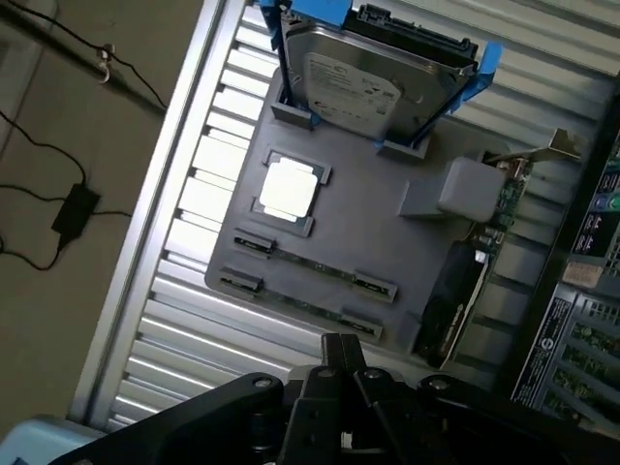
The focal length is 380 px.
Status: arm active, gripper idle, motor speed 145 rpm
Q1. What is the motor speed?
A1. 145 rpm

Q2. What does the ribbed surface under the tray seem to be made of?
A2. Silvery metal, likely aluminium

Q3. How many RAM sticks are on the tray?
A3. There are two RAM sticks on the tray.

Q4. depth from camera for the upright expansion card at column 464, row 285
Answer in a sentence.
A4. The z-distance from the camera to the upright expansion card at column 464, row 285 is 26.0 centimeters.

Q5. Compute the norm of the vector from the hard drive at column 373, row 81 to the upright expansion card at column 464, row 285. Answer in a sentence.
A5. Between the hard drive at column 373, row 81 and the upright expansion card at column 464, row 285, the distance is 14.7 centimeters.

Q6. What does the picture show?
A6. A black gripper hangs over a grey tray holding computer parts, including a hard drive and a processor, on a ribbed metal surface.

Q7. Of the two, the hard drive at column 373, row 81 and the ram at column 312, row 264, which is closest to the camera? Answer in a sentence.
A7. Comparing the hard drive at column 373, row 81 and the ram at column 312, row 264, the smaller distance from the camera belongs to the hard drive.

